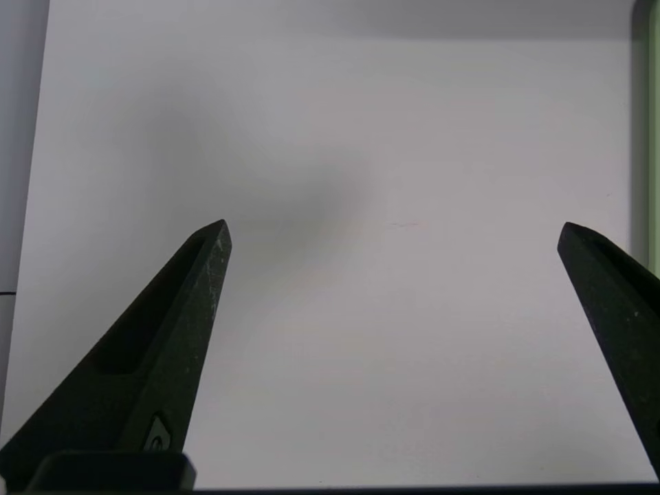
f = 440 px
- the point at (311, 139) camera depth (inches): 12
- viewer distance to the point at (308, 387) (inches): 11
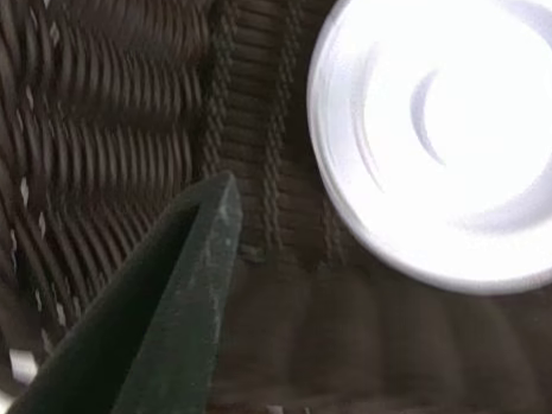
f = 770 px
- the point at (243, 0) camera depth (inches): 11
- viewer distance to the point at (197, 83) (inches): 11
